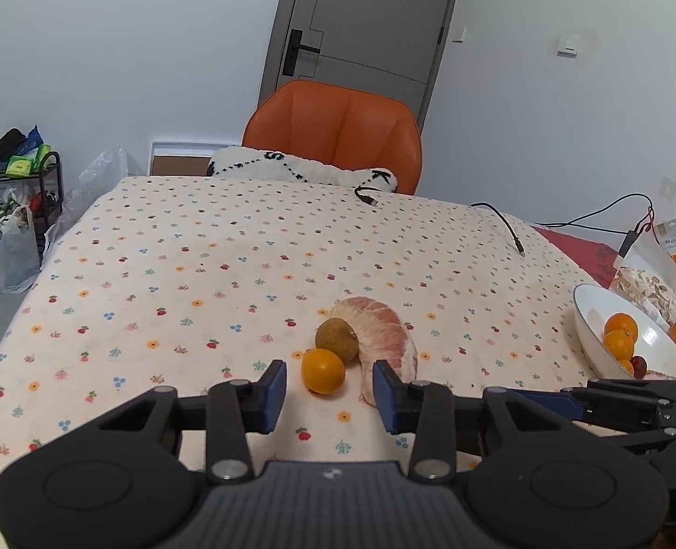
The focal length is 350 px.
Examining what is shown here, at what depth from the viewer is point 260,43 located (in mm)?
1316

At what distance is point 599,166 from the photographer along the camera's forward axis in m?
0.836

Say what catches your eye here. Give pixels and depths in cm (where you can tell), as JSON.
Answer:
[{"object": "small orange", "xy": [323, 371], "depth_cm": 18.1}, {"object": "white bowl", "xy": [589, 322]}, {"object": "peeled pomelo segment", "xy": [384, 343], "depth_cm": 21.3}, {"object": "brownish-green round fruit", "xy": [337, 339], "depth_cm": 20.2}, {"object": "flowered counter", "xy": [224, 254], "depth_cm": 29.0}]

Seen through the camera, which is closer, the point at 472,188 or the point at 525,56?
the point at 525,56

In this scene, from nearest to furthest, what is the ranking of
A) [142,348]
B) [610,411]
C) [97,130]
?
[610,411]
[142,348]
[97,130]

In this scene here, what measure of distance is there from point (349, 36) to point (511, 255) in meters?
1.479

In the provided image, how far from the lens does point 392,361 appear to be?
20.2 cm

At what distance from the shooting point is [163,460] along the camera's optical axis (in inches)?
2.18

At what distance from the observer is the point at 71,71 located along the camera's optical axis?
3.420 ft

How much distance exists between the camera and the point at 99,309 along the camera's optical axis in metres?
0.196

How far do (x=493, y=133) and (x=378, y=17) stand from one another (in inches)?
32.34

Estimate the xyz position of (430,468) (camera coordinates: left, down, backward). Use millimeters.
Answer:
(-19, 39, -60)

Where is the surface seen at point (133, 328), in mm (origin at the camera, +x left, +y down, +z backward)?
(131, 34, -192)

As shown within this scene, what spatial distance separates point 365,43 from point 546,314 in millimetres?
1626

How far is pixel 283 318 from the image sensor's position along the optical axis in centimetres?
23.7

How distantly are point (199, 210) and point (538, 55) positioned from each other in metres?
1.377

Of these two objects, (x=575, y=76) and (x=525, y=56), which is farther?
(x=525, y=56)

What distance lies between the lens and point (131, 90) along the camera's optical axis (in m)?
1.228
